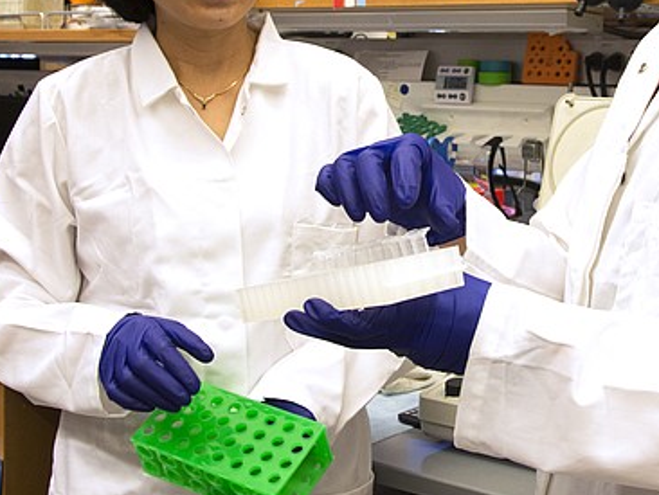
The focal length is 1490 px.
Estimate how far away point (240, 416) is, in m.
1.531
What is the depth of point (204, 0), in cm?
175.0
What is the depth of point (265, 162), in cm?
173.5
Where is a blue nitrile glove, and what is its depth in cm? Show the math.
Pixel: (404, 324)
Opposite edges: (285, 324), (478, 324)
Size in pixels = 478 - 285 = 193 px
True size ≈ 16.5 cm
Depth = focal length × true size / size in pixels = 1490 × 16.5 / 193 = 127.4 cm
